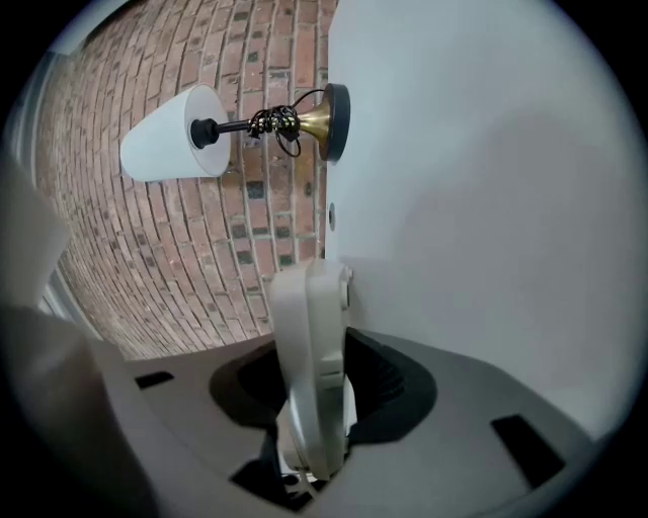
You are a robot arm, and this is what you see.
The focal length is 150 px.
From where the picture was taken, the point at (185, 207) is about 12 in away.
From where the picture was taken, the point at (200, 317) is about 18 in away.
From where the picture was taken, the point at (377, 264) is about 6 in away.
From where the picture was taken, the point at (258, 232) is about 15 in away.
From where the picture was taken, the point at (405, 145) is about 3 in away.
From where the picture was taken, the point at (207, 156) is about 7 in away.
